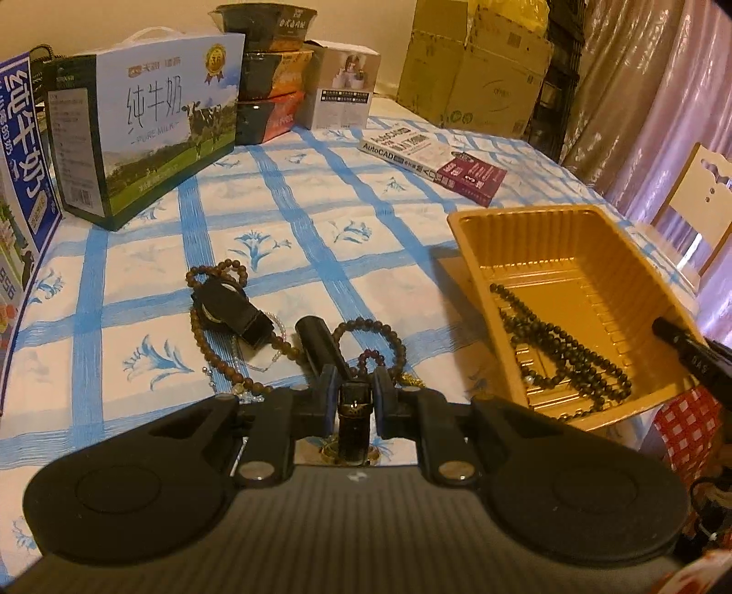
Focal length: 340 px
**Depth estimate for the counter seen at column 150, row 283, please. [mm] Reply in plain English.**
Depth: 274 millimeters.

**Give an estimate of the distance between the surface at column 141, row 334 and the surface at column 627, row 391. [mm] Reply in plain English.**
Approximately 423 millimeters.

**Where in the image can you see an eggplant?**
I can't see the eggplant here.

**What's the camera depth reading for the surface at column 195, row 340? [mm] Reply in plain English.**
The camera is 245 millimeters from the surface at column 195, row 340.

**Where in the image do you see the yellow tray, and how far from the camera (in mm)?**
column 471, row 228, 367 millimeters

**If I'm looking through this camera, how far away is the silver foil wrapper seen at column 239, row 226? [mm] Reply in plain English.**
I can't tell, because I don't see any silver foil wrapper.

